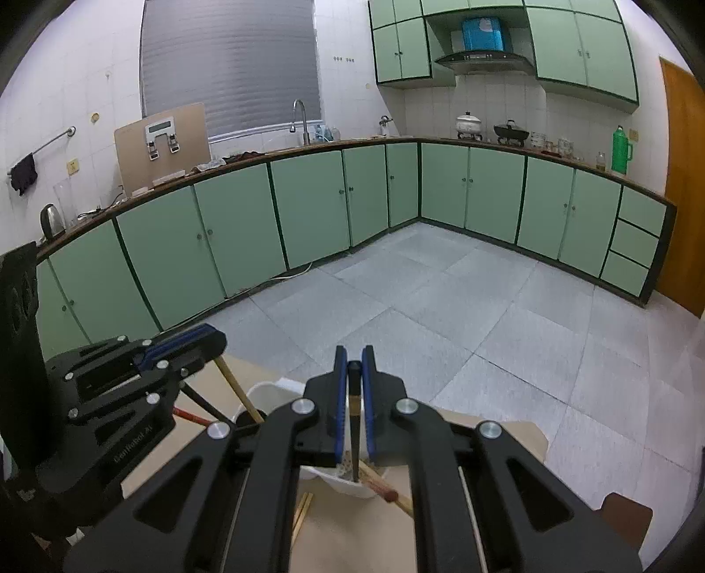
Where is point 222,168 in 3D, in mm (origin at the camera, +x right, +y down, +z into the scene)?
(-661, -609, 1153)

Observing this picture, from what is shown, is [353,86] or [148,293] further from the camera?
[353,86]

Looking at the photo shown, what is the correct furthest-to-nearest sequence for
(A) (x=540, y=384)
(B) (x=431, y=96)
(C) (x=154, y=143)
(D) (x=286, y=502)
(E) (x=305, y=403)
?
1. (B) (x=431, y=96)
2. (C) (x=154, y=143)
3. (A) (x=540, y=384)
4. (E) (x=305, y=403)
5. (D) (x=286, y=502)

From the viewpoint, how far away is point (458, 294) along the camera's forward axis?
141.8 cm

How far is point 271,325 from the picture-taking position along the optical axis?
132.1 cm

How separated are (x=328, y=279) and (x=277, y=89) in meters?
1.509

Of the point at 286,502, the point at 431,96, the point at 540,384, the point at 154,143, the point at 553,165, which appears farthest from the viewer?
the point at 431,96

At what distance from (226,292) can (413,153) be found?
1.790 metres

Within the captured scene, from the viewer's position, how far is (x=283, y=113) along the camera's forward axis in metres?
1.704

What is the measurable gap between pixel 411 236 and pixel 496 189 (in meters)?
0.793

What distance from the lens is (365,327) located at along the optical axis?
1.267m

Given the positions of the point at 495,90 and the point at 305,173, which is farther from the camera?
the point at 495,90

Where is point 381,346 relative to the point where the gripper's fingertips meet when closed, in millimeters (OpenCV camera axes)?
(119, 212, 1027)

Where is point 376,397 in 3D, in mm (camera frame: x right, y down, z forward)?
(8, 38, 88)

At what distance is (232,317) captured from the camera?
1.402m

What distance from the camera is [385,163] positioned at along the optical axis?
1.863 meters

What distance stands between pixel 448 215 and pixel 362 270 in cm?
101.3

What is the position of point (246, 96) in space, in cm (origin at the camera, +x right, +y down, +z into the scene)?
(-77.1, -137.6, 146.3)

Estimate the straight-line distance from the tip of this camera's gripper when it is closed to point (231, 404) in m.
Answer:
0.339

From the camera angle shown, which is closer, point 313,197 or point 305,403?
point 305,403

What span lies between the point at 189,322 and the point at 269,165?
3.267 ft

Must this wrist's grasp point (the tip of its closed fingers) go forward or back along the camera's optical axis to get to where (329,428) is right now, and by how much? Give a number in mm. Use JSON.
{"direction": "back", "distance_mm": 56}

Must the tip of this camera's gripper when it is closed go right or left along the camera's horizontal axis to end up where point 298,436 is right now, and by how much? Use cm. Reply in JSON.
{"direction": "left", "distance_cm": 1.8}

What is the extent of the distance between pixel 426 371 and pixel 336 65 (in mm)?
2431

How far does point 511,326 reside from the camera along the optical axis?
3.810 feet

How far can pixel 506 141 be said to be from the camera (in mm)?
1682

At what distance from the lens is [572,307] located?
120.4cm
